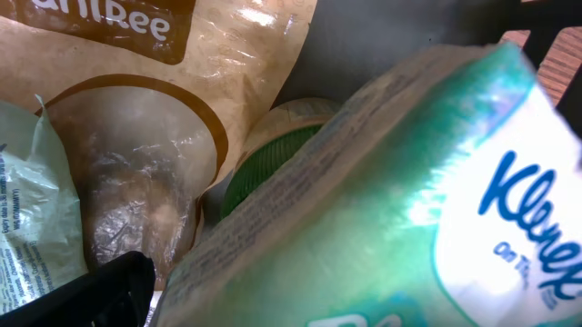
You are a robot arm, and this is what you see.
Lateral offset, tool tip to the mint green packet at (41,241), in millimeters?
left: 82
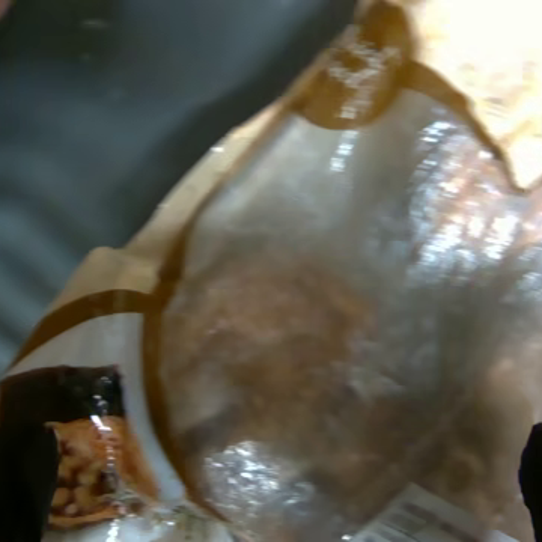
Lateral offset, tool tip to the white barcode label, in millimeters?
right: 33
